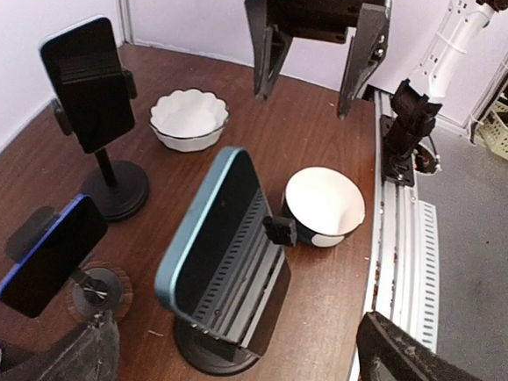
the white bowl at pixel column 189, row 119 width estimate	13.5 cm.
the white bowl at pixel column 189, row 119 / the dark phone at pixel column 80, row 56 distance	32.2 cm.
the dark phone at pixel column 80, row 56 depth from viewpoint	22.3 cm.
